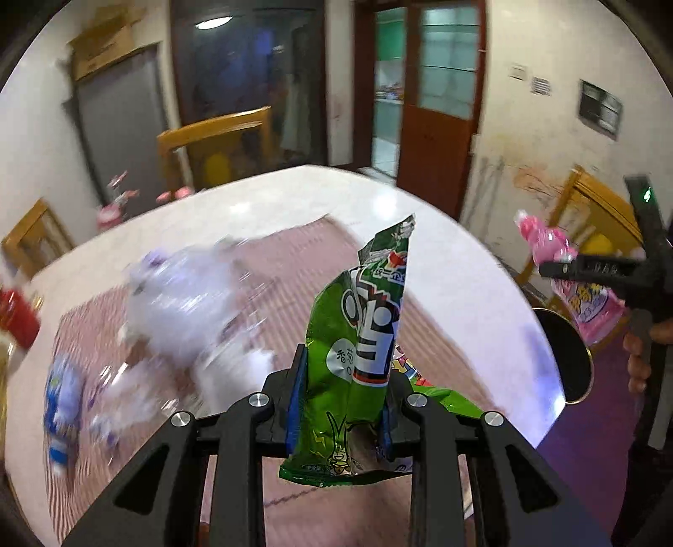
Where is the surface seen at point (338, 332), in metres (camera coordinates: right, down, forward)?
(0.001, 0.019, 0.102)

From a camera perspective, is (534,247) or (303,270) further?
(303,270)

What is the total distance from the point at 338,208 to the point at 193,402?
16.70 inches

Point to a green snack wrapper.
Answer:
[358, 345]

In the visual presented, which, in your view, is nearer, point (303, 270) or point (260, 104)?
point (303, 270)

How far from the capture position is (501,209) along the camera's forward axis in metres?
1.399

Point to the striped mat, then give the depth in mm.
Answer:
(295, 269), 366 mm

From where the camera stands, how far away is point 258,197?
1.826ft

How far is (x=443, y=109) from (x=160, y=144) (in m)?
1.995

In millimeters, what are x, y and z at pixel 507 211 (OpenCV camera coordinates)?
(1118, -473, 1363)

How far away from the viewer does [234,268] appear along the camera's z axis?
1.215 feet

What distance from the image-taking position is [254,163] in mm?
815

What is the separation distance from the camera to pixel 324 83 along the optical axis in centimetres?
203.4

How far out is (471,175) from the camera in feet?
4.943

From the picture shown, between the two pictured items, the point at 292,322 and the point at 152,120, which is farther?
the point at 152,120

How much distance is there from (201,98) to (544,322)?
9.266 ft

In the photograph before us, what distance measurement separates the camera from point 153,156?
1.223 meters

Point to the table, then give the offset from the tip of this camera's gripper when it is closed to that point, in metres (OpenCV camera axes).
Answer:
(303, 198), offset (-0.069, -0.223, 0.409)

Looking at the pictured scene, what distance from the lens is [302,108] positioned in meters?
2.372

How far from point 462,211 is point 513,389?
178.8 cm
